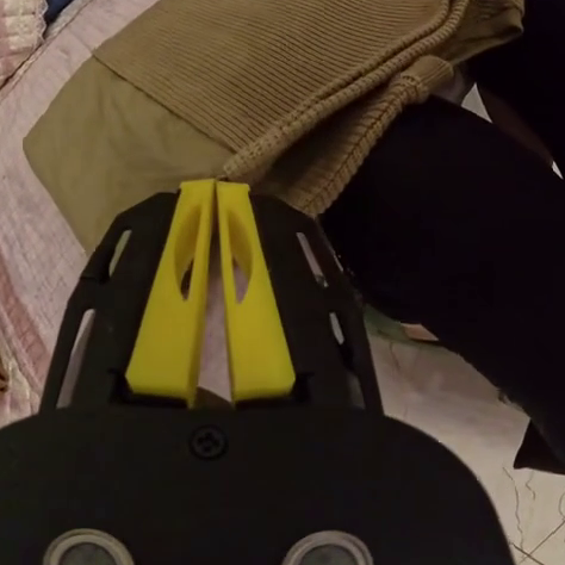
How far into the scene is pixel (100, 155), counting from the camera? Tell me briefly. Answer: Close to 0.578 m.
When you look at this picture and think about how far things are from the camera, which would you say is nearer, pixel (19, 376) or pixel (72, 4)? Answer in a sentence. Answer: Pixel (19, 376) is nearer.
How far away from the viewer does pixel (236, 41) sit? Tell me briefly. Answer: Depth: 0.566 m.
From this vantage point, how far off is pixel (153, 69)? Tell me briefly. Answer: Roughly 0.597 m.
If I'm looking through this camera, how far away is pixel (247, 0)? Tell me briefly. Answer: Roughly 0.568 m from the viewpoint.
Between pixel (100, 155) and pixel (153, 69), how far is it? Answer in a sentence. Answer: They're about 0.234 m apart.
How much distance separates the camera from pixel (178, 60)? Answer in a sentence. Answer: The depth is 0.586 m.
